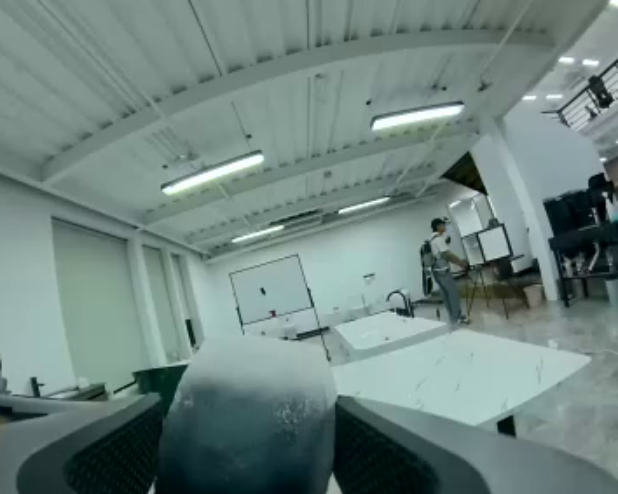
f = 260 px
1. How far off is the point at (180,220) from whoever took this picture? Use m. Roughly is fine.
I'd estimate 4.31 metres.
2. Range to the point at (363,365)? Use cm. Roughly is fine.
Roughly 107 centimetres.
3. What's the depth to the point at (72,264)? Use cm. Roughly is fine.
Maybe 231 centimetres.
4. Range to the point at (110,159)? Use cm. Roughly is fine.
222 centimetres, roughly.
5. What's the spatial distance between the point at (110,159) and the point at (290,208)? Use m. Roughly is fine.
Just about 3.39 metres.
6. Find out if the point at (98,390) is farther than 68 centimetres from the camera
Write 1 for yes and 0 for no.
1
